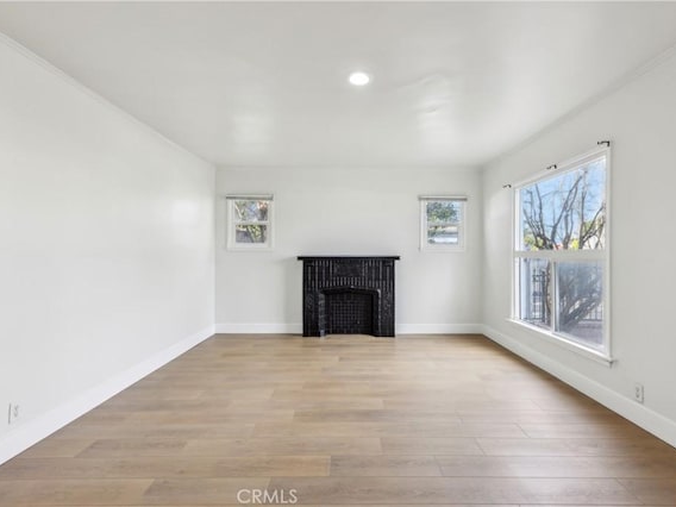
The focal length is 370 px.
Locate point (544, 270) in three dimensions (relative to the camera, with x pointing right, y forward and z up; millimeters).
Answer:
(2248, 3943, -189)

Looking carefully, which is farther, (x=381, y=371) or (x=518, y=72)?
(x=381, y=371)

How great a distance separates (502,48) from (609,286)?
6.47ft

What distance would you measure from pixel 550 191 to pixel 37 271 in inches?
176

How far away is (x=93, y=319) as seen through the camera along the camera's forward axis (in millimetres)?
2944

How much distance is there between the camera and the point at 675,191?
7.38 ft

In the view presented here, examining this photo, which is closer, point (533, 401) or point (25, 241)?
point (25, 241)

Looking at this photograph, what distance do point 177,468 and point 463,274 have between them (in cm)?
454

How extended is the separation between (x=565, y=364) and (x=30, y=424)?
4.20 metres

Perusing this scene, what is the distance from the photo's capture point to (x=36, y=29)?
2.15 m

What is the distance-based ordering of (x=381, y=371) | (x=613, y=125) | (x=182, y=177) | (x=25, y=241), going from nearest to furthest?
1. (x=25, y=241)
2. (x=613, y=125)
3. (x=381, y=371)
4. (x=182, y=177)

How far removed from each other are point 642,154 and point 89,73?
12.8 ft

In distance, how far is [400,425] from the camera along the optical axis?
2600mm

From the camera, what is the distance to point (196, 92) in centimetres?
295

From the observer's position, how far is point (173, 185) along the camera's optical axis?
170 inches

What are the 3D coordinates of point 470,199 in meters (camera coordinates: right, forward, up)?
(2.03, 5.56, 0.82)

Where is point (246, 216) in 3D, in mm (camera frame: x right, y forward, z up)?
(-1385, 5702, 572)

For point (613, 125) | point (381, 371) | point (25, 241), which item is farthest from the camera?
point (381, 371)

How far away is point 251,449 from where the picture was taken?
232 centimetres

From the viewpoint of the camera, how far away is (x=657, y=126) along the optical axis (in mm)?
2378

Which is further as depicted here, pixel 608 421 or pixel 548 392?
pixel 548 392

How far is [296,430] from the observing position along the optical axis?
2.55 m

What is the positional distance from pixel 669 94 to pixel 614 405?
87.2 inches
